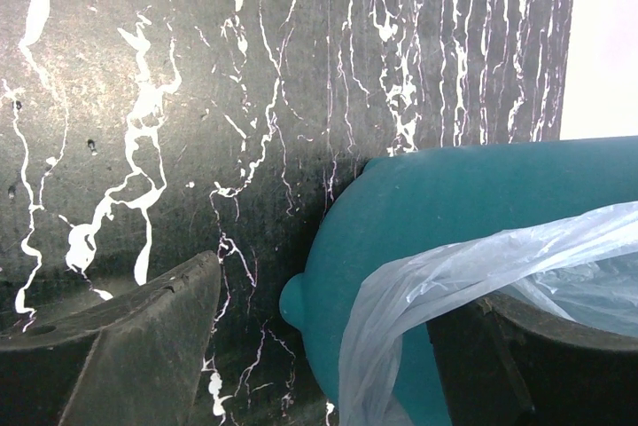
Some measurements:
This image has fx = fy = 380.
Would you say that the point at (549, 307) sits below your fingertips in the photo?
Yes.
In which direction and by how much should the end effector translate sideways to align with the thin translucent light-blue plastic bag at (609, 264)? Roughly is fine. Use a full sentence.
The side offset from the fingertips to the thin translucent light-blue plastic bag works out to 0.09 m right.
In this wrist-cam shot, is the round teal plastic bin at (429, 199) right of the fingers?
yes
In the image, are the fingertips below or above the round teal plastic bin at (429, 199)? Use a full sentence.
The fingertips appear below the round teal plastic bin at (429, 199) in the image.
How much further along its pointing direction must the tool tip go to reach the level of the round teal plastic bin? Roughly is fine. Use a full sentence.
The forward offset of the round teal plastic bin from the gripper's fingertips along the tool axis is 0.05 m.
